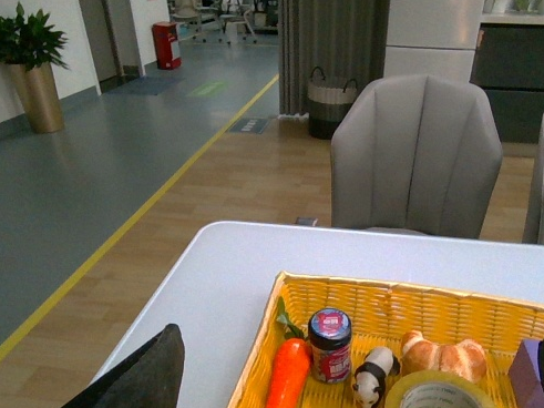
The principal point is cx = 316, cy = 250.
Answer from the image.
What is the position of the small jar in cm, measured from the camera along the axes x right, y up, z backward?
1.6, -7.9, -47.3
